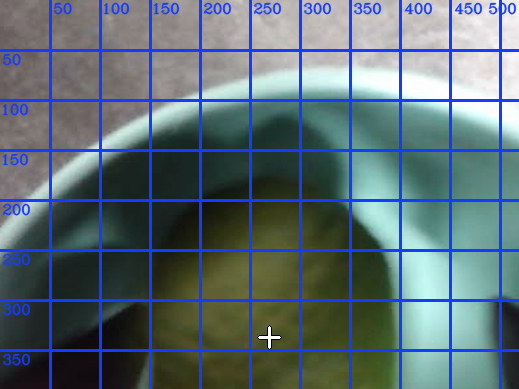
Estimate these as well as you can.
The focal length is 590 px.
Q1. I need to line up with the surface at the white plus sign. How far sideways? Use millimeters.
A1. 9 to the left

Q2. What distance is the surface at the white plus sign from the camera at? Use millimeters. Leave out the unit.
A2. 100

